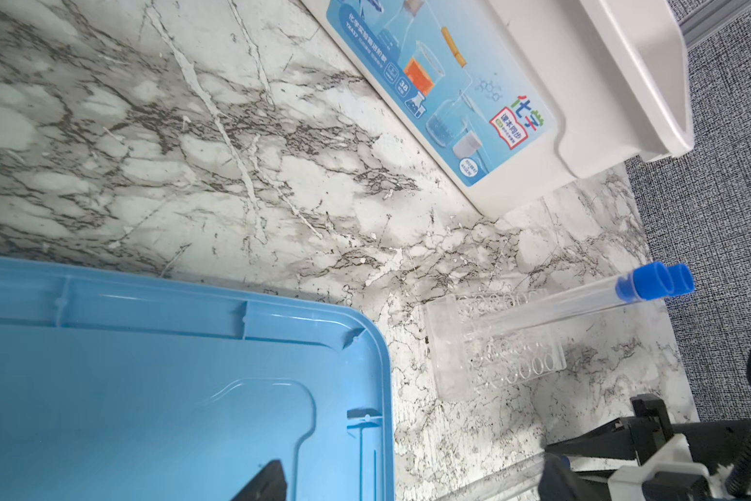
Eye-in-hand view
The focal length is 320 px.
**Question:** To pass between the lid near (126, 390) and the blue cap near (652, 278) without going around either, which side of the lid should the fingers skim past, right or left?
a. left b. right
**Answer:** b

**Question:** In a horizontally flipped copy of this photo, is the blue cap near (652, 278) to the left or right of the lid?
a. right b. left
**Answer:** b

